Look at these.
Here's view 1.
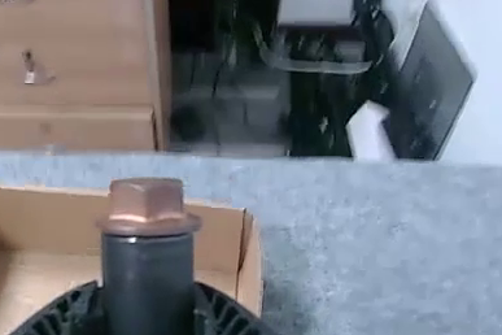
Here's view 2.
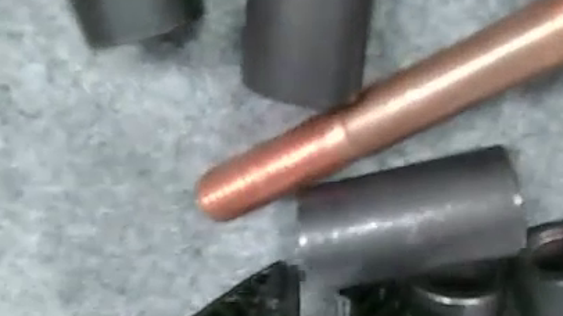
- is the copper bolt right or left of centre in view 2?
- Right.
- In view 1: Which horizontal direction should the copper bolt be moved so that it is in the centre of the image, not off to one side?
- Right.
